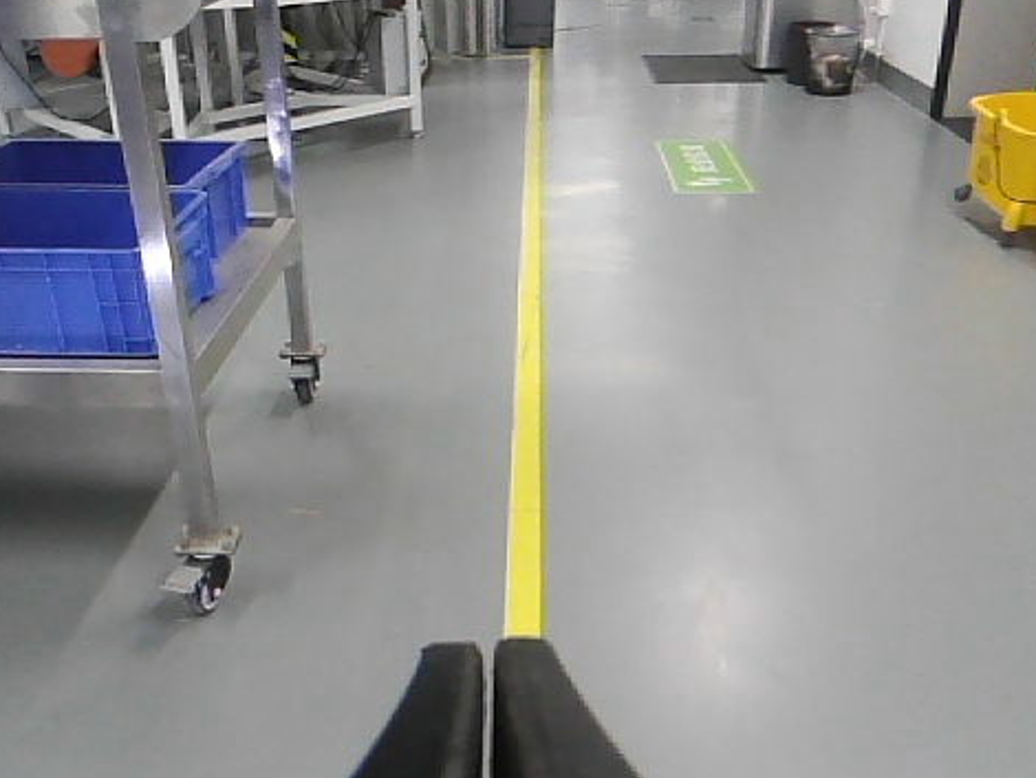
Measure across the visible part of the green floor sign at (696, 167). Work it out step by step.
True size ~ 26.8 cm
Edge pixels: (666, 167), (741, 167)
Apparent size = 741 - 666 = 75 px
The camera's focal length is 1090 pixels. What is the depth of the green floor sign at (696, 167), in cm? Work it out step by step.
Distance from the camera = focal length * true size / apparent size = 1090 * 26.8 / 75 = 389.5 cm
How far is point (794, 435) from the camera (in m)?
2.161
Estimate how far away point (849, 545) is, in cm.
181.4
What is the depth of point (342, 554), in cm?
182.7
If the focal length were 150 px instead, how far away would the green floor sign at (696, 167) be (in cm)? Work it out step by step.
Distance from the camera = focal length * true size / apparent size = 150 * 26.8 / 75 = 53.6 cm
